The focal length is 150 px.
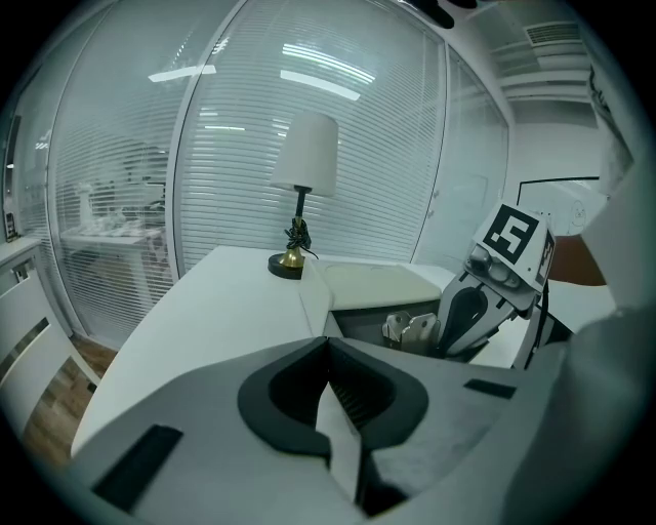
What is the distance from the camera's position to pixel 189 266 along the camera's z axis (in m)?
0.49

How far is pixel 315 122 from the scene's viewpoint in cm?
25.6

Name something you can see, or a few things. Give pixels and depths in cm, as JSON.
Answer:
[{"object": "lamp", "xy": [304, 165], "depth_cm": 27.3}]

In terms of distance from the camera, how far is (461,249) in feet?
2.90

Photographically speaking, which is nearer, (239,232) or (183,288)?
(183,288)

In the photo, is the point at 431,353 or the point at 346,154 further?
the point at 346,154

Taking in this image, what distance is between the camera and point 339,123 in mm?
451

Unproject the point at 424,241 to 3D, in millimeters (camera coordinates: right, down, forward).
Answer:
(516, -111, 739)

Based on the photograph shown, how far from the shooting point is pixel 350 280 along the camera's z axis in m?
0.25

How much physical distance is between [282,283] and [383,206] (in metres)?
0.53

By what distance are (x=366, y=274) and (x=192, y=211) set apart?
0.61 meters

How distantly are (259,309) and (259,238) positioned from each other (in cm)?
35.8

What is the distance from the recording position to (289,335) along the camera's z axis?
214 mm

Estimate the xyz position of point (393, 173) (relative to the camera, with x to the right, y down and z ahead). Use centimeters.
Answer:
(27.9, -37.9, 57.8)

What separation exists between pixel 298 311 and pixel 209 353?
0.517ft

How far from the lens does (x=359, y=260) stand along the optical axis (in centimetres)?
63.9

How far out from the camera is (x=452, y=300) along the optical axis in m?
0.17
